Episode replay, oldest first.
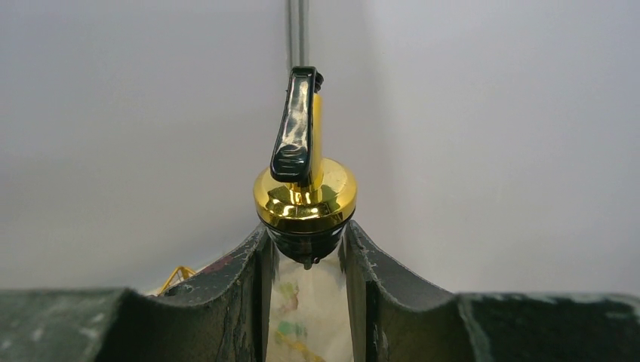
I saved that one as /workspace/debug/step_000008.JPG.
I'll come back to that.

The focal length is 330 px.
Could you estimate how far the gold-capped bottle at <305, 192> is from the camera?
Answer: 10.3 centimeters
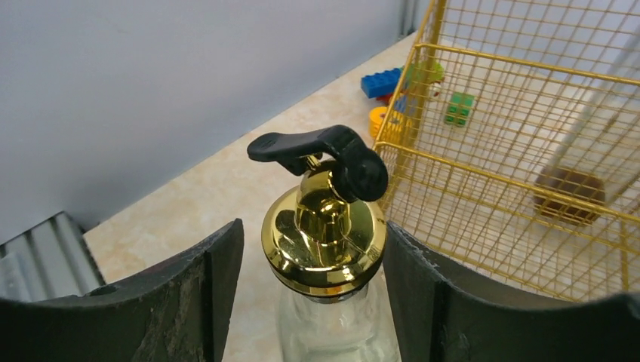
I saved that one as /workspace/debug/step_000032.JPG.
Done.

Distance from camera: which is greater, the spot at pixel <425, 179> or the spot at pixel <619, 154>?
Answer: the spot at pixel <425, 179>
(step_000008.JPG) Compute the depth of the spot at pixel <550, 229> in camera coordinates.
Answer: 37.2 centimeters
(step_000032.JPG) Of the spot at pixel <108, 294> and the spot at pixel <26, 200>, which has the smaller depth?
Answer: the spot at pixel <108, 294>
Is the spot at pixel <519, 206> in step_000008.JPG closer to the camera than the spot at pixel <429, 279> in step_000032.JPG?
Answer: no
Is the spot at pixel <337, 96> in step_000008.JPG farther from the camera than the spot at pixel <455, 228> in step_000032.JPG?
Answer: yes
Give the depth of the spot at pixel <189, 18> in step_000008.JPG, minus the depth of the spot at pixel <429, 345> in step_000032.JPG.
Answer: 40.3 centimeters
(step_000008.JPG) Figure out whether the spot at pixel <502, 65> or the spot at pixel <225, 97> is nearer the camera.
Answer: the spot at pixel <502, 65>
